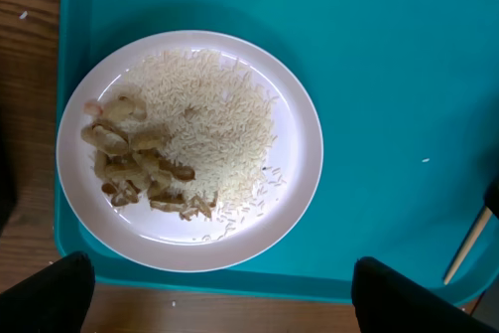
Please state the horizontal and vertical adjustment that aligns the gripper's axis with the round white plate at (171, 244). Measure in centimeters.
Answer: The gripper should go 4 centimeters left and 11 centimeters down.
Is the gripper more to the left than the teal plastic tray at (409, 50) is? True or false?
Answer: true
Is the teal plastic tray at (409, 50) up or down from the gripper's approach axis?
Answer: Shift up.
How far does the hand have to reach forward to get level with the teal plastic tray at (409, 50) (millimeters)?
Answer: 167 millimeters.
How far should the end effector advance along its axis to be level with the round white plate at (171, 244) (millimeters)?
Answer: 138 millimeters ahead.
